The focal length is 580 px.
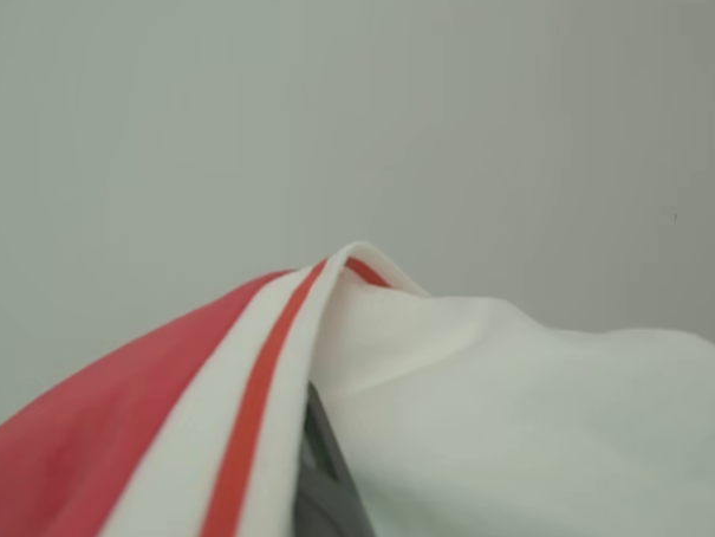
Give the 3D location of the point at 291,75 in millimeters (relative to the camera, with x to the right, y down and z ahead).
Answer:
(-68, -183, 577)

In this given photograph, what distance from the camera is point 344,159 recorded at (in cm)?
59.1

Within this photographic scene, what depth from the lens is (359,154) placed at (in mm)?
595

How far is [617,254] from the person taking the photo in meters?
0.660

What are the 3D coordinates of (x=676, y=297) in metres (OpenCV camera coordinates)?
(0.344, 0.034, 0.678)

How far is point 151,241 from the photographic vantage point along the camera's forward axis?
1.798ft

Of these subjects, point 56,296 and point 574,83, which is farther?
point 574,83

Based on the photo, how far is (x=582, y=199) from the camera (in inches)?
25.53

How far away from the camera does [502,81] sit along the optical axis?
62.5 cm

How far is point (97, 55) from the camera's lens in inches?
21.04

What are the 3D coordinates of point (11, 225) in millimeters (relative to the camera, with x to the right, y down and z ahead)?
(-330, -44, 516)

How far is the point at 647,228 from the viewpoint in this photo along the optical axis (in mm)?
666

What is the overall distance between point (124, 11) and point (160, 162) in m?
0.138

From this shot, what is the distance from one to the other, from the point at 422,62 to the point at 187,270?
30.7 cm

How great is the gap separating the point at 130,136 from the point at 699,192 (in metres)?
0.594

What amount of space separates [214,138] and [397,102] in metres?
0.183

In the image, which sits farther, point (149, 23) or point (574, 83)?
point (574, 83)

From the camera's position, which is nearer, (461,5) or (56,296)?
(56,296)

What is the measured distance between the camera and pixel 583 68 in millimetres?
643

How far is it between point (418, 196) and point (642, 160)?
242 mm

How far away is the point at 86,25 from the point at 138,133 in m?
0.104
